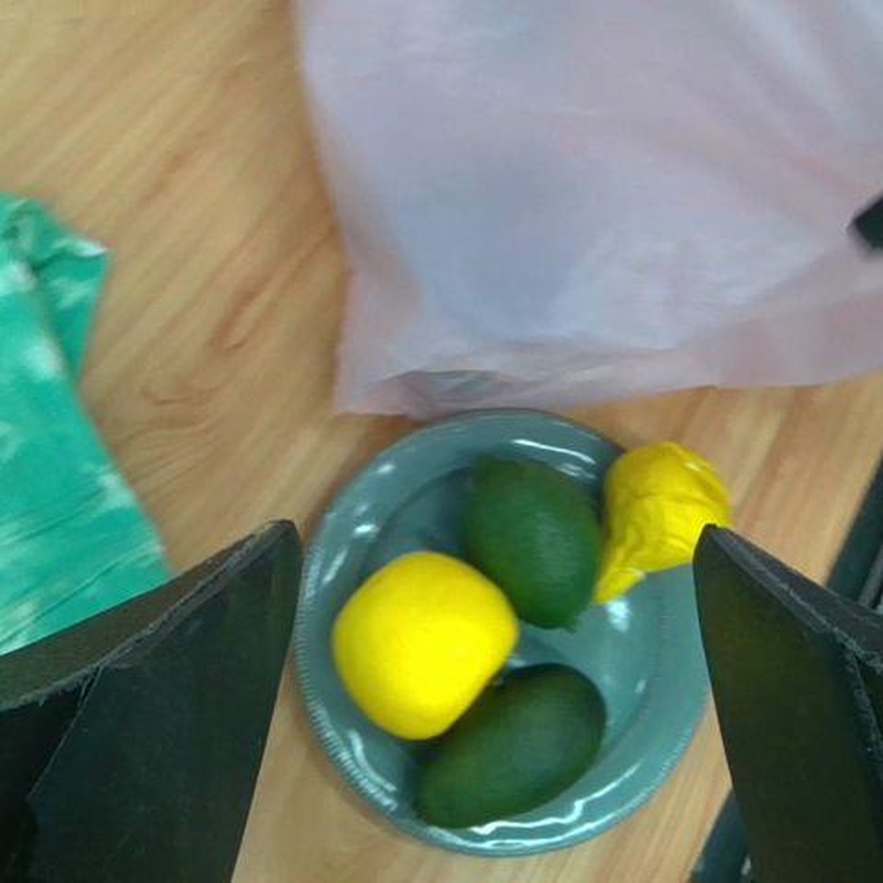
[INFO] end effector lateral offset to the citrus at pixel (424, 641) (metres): 0.032 left
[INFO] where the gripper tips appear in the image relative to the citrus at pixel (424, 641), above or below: above
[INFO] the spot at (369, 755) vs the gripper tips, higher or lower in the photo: lower
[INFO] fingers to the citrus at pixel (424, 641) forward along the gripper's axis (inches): 2.7
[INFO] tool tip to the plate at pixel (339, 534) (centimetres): 25.6
